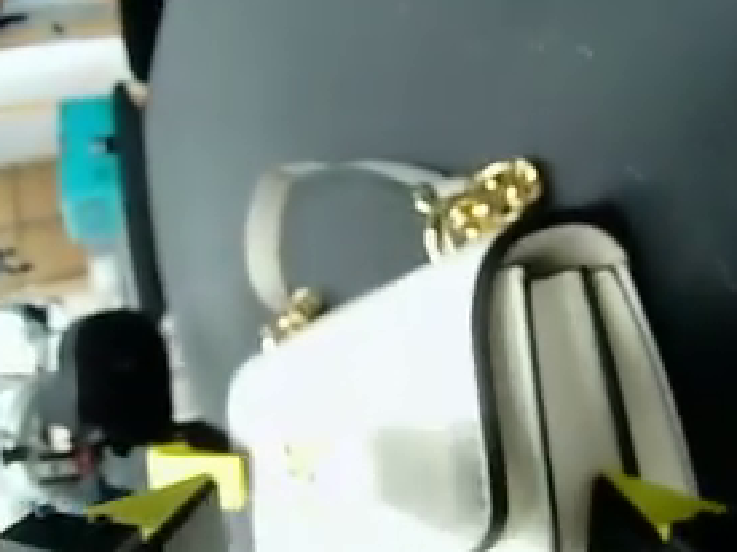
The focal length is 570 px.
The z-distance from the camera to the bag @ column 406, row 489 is 115 millimeters.
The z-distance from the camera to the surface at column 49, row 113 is 2793 millimeters.
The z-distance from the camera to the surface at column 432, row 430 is 107 millimeters.
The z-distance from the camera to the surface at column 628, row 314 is 110 millimeters.
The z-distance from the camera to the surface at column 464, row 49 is 155 millimeters.
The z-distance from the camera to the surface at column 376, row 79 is 200 millimeters.
